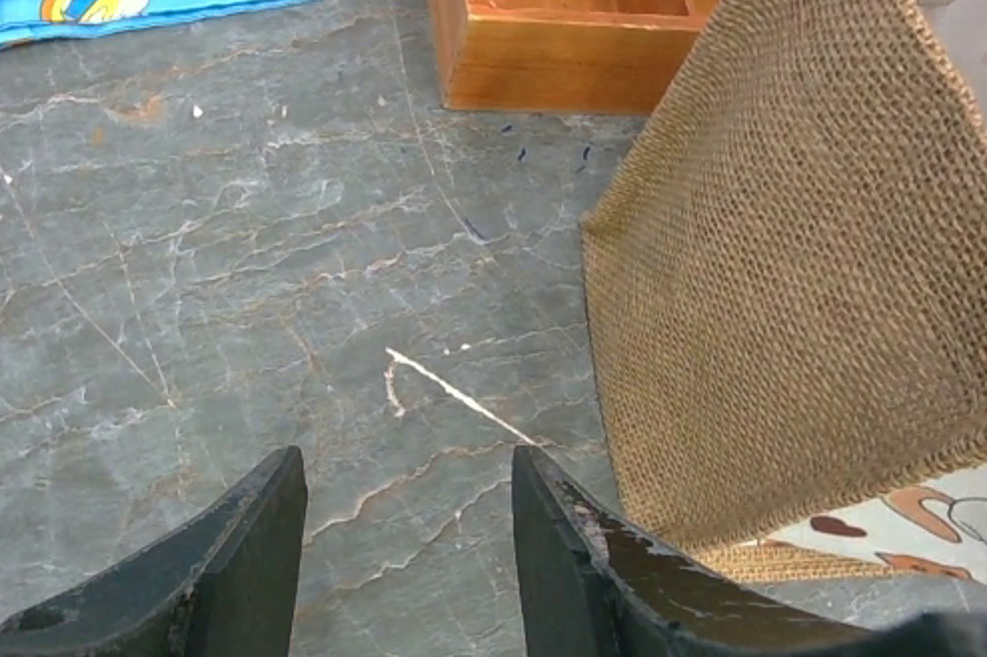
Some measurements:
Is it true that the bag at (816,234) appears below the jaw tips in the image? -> No
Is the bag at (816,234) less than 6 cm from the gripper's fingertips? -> No
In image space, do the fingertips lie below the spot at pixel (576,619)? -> No
